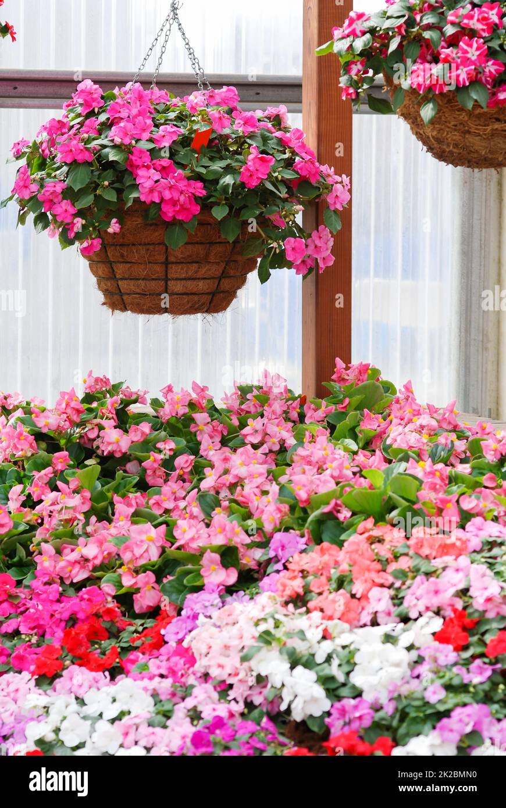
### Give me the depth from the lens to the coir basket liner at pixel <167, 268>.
202.7 centimetres

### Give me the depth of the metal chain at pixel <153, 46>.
210.6 centimetres

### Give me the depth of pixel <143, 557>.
171.8 centimetres

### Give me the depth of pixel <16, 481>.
205.4 centimetres

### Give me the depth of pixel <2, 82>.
249.1 centimetres

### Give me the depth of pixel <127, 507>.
188.8 centimetres

